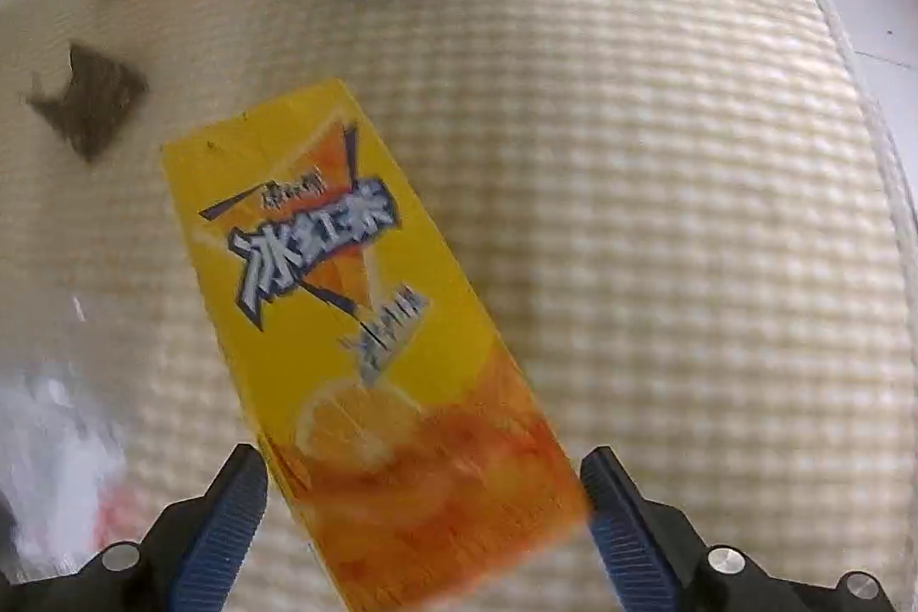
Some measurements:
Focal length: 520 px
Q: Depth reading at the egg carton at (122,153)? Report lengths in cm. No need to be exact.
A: I can't answer that: there isn't an egg carton in the photo.
